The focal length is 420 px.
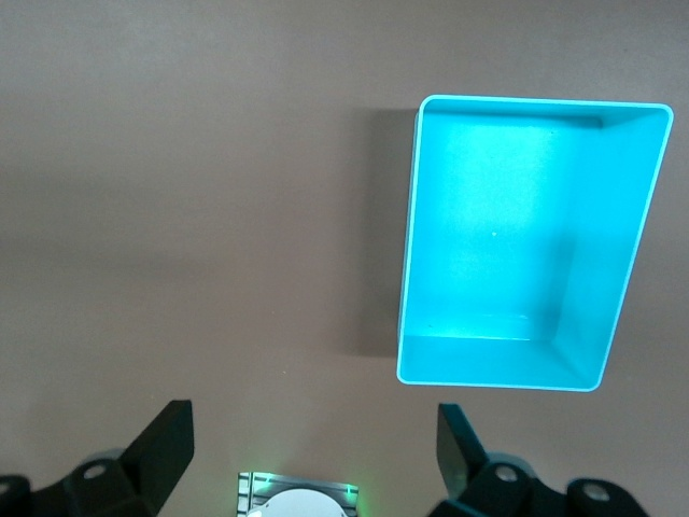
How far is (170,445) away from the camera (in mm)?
130

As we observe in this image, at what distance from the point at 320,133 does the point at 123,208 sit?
0.277 meters

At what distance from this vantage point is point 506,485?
0.099 meters

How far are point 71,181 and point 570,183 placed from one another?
24.90 inches

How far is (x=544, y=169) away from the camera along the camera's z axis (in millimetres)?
510

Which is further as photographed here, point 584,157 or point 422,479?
point 422,479

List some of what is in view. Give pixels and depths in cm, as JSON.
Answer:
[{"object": "turquoise bin", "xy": [409, 248], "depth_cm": 43.6}]

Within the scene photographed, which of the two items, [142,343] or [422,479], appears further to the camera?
[422,479]

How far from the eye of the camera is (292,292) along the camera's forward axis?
0.573 meters

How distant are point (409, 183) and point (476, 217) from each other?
96 mm

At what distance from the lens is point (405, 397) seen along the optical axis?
0.622m

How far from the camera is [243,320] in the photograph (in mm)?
589

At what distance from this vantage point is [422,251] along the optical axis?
21.59 inches

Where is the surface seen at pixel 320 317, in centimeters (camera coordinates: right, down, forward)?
(-3.8, 8.0, 58.4)

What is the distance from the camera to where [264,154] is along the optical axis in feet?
1.694

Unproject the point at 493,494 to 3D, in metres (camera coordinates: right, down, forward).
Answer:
(0.034, 0.055, 0.096)

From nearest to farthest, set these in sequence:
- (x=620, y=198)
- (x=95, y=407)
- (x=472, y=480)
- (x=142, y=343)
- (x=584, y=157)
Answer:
(x=472, y=480) < (x=620, y=198) < (x=584, y=157) < (x=142, y=343) < (x=95, y=407)

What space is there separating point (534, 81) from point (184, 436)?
51.2cm
